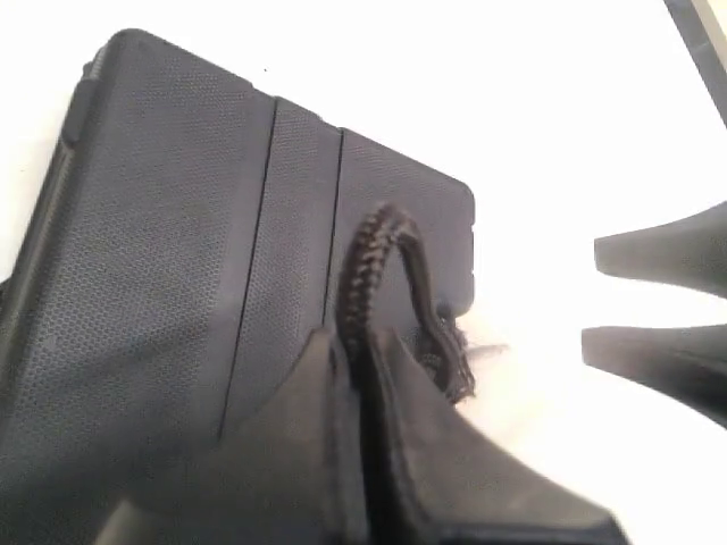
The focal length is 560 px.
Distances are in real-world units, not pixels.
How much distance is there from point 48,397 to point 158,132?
0.11 metres

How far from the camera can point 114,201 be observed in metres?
0.21

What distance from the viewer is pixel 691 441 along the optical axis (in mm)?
504

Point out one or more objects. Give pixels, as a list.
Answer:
- black braided cord [359, 273]

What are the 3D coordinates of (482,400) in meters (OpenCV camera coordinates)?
(0.080, 0.102, 0.374)

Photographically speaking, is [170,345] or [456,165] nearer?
[170,345]

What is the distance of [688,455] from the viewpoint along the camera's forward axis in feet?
1.62

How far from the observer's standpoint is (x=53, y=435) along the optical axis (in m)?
0.18

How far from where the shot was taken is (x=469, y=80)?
48.5 centimetres

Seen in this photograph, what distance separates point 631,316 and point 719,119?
1.564 feet

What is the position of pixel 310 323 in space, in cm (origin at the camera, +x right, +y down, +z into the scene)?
(-2.2, 3.3, 23.9)

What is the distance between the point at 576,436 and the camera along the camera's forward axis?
1.369 ft

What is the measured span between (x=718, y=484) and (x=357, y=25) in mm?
508

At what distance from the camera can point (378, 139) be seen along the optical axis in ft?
1.30

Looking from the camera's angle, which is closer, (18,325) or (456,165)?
(18,325)

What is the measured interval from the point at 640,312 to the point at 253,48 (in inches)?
16.26

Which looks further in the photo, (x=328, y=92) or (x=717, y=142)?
(x=717, y=142)

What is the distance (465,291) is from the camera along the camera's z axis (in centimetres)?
30.0
